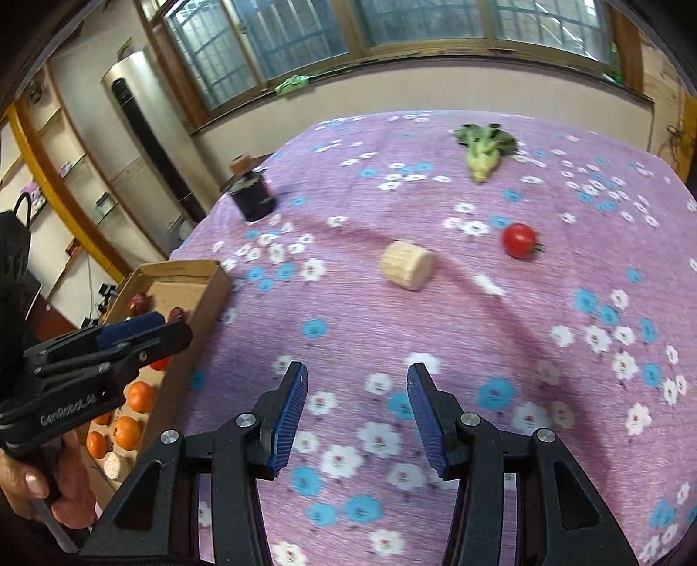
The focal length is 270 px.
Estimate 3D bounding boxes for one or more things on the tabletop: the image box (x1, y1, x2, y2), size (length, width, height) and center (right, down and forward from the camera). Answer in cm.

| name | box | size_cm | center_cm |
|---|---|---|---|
| red tomato | [502, 223, 542, 260] | [2.9, 2.4, 2.6] | [13.9, -3.3, 18.5] |
| beige cylindrical block | [381, 241, 436, 291] | [3.3, 3.1, 3.0] | [4.4, -1.1, 20.1] |

